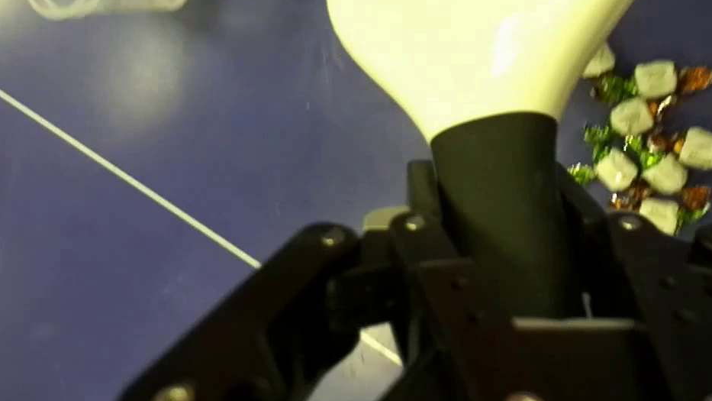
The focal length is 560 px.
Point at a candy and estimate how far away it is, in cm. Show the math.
Pixel: (665, 173)
Edge pixels: (653, 189), (680, 163)
Size in the image = √((680 - 653)² + (189 - 163)²) = 37 px
Physical size ≈ 2.2 cm
Distance from the camera = focal length · physical size / size in the image = 560 · 2.2 / 37 = 33.3 cm
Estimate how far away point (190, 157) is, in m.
0.526
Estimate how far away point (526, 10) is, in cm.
13.7
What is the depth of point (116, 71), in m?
0.552
